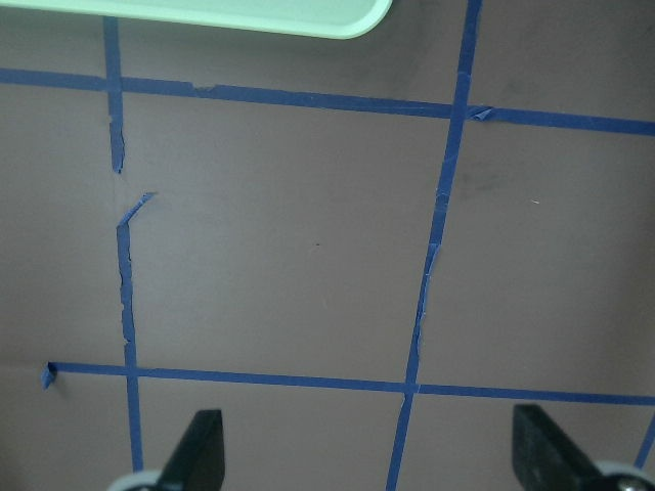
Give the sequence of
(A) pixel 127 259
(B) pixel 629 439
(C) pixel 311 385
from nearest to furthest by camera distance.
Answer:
(A) pixel 127 259, (C) pixel 311 385, (B) pixel 629 439

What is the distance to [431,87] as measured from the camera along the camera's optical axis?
1.104 feet

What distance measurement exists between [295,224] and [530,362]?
0.792 feet

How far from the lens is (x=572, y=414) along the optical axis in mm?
439

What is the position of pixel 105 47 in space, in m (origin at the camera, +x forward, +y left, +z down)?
(0.322, 0.151, -0.136)

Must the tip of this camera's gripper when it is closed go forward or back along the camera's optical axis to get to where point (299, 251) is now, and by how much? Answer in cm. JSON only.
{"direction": "forward", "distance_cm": 21.7}

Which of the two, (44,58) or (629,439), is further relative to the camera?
(629,439)

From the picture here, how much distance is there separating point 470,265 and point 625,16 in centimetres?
20.4

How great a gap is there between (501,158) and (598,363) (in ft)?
0.698

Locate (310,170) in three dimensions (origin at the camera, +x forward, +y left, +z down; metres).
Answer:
(0.355, 0.014, -0.057)

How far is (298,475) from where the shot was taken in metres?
0.456

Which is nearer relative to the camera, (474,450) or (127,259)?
(127,259)

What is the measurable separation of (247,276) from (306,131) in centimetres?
12.5

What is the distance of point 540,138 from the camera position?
1.150 ft

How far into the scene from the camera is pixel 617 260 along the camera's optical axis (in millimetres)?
386

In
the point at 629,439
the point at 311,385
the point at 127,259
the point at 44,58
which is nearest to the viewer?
the point at 44,58

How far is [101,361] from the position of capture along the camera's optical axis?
0.407 m

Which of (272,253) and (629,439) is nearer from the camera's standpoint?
(272,253)

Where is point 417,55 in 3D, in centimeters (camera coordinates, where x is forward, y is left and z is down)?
(32.9, -6.1, -13.3)

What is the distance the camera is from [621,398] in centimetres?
43.4

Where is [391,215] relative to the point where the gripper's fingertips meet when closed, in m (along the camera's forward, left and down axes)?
(0.208, -0.036, -0.083)

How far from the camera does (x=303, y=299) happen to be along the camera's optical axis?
15.42 inches

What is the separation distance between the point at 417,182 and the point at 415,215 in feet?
0.085

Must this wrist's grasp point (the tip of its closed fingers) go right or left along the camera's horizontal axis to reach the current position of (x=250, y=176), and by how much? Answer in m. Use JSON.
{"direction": "left", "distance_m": 0.071}

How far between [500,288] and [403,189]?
0.393 ft

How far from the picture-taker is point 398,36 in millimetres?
324

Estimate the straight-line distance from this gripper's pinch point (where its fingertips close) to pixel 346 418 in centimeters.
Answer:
29.2
